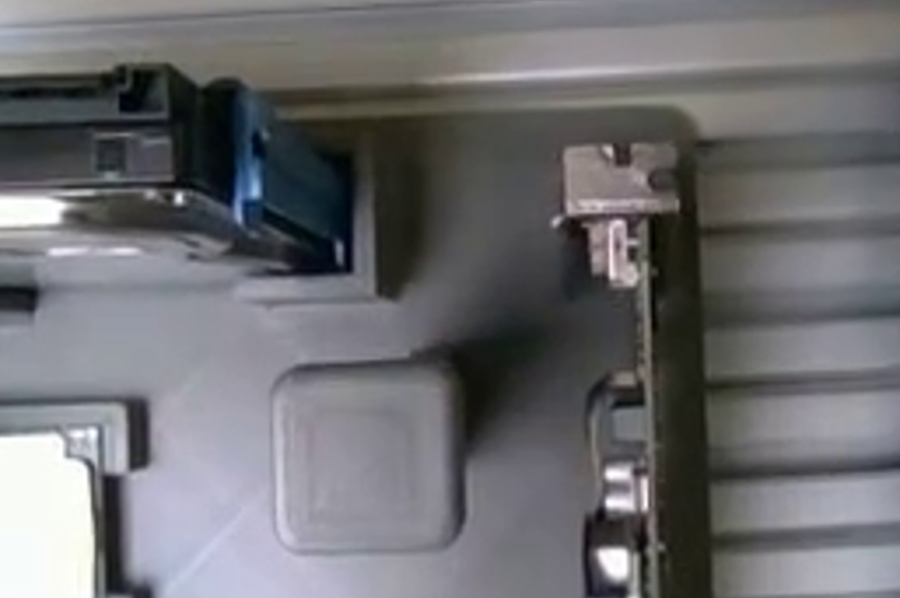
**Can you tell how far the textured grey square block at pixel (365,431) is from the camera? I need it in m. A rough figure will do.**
0.21 m

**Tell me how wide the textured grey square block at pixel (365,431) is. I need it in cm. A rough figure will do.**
3 cm

